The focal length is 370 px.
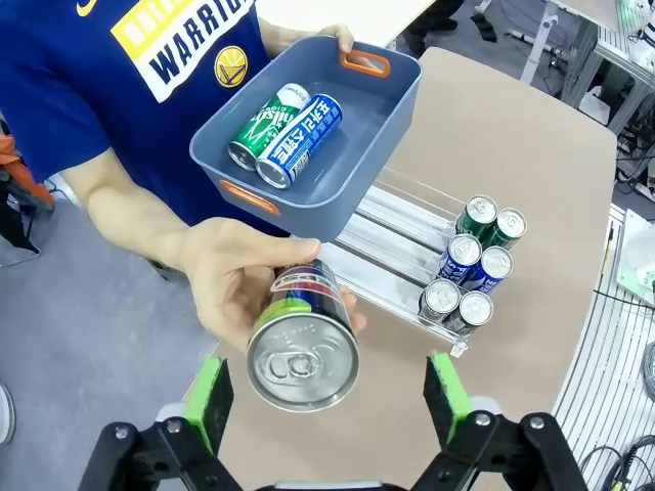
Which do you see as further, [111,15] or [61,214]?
[61,214]

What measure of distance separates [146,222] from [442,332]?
49.5 centimetres

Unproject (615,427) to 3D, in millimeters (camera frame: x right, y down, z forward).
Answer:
(680, 425, 604)

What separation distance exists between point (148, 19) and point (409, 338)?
2.042 feet

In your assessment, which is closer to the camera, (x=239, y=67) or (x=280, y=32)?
(x=239, y=67)

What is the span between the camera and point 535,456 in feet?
0.259

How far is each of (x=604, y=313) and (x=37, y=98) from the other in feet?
3.738

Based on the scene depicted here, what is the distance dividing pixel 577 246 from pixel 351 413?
0.569 metres

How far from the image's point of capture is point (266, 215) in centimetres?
42.1

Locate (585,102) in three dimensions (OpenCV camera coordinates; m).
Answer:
(1.463, -0.827, 1.619)

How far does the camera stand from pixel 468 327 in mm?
521

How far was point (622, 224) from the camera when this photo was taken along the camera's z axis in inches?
31.73

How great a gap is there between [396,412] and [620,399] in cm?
59.7

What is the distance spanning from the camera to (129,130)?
0.417m

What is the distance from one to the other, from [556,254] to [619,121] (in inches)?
55.49

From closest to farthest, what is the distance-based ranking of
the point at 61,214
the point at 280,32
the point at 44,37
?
the point at 44,37, the point at 280,32, the point at 61,214

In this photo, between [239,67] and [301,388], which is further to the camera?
[239,67]

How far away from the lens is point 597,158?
73.7 centimetres

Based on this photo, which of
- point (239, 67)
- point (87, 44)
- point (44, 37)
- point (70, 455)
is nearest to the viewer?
point (44, 37)

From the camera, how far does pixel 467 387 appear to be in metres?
0.574

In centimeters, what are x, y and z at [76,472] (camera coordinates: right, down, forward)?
(-125.2, 111.0, 126.0)

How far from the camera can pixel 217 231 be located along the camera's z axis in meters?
0.276

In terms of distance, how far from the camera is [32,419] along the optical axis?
1.362 metres
